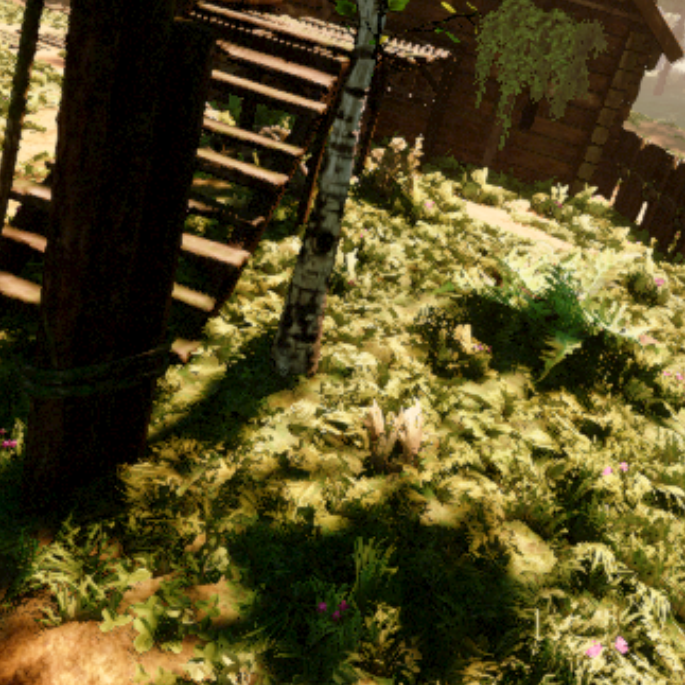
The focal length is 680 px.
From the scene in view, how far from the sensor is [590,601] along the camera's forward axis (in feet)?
10.3

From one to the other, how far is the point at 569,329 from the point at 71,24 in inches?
156

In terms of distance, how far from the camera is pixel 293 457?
3650 millimetres

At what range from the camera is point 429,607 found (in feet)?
9.99

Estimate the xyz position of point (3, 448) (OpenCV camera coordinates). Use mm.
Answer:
(-1626, 484, 3494)

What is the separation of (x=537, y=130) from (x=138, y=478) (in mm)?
11991

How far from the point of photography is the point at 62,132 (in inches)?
97.2

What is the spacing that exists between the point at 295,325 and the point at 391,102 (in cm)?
1059

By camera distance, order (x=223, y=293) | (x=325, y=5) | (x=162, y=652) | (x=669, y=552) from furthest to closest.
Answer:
(x=325, y=5), (x=223, y=293), (x=669, y=552), (x=162, y=652)

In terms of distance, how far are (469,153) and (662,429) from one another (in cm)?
1026

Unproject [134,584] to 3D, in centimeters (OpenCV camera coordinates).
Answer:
(-84, 98, 302)

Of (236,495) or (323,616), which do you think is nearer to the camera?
(323,616)

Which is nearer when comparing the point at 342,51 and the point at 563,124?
the point at 342,51

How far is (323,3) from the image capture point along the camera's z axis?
42.1 feet

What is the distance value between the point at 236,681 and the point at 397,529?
101 cm

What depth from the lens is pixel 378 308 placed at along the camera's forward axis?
16.7 ft

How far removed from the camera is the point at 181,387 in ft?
13.6

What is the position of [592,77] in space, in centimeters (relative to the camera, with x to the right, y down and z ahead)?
(495, -524, 1252)

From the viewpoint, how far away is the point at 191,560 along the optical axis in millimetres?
3077

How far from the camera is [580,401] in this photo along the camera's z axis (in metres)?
4.57

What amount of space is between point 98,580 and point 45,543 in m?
0.38

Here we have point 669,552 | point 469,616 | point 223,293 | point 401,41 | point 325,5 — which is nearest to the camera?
point 469,616
